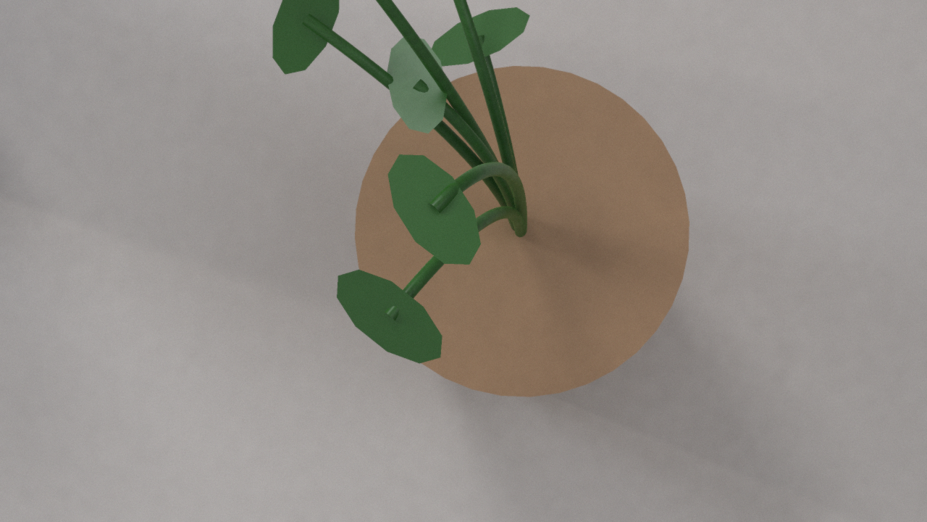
**Please report the distance between the lens and point (541, 98). Round it.**
86 cm

**Depth estimate for point (538, 54), please. Round it.**
98 cm

**Quick one: depth of point (442, 368)? Round it.**
85 cm

